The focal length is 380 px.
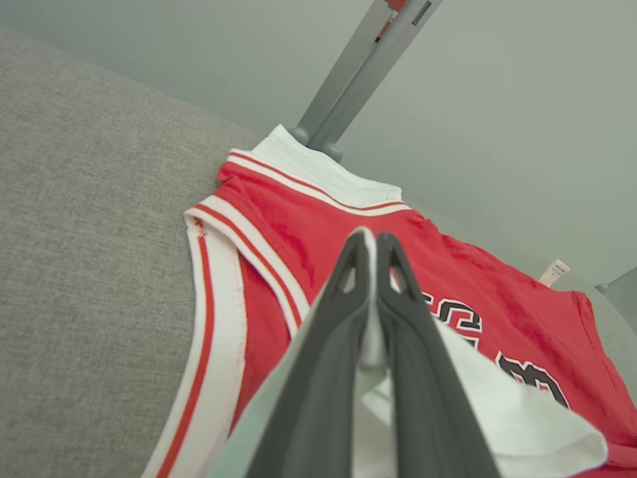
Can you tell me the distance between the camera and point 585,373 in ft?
0.926

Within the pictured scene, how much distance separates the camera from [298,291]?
195 mm

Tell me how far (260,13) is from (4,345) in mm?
482

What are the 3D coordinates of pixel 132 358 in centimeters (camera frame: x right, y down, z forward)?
(-6.8, 4.4, 14.6)

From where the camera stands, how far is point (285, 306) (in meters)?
0.186

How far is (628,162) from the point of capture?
69.6 centimetres

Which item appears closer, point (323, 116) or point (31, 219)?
point (31, 219)

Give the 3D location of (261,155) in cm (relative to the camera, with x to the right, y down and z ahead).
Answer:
(-4.0, -6.0, 27.0)

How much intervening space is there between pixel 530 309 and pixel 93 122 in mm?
349

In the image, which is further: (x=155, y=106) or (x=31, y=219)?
(x=155, y=106)

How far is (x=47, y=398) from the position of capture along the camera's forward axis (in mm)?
126

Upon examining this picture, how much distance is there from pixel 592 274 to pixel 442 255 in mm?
953

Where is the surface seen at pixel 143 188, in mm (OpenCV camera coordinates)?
(-89, -26, 200)

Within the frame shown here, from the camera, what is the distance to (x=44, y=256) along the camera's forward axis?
15.4 cm

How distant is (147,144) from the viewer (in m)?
0.225

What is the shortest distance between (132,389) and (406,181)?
63.0 cm

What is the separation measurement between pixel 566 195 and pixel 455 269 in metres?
0.626

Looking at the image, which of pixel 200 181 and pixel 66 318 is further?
pixel 200 181

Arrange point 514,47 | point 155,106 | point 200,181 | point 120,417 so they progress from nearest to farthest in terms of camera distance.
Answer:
point 120,417 < point 200,181 < point 155,106 < point 514,47

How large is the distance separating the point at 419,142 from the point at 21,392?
62.2 cm

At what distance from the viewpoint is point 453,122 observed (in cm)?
61.2

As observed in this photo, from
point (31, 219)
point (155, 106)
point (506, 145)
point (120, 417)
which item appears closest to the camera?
point (120, 417)

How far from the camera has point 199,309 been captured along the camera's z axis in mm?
171
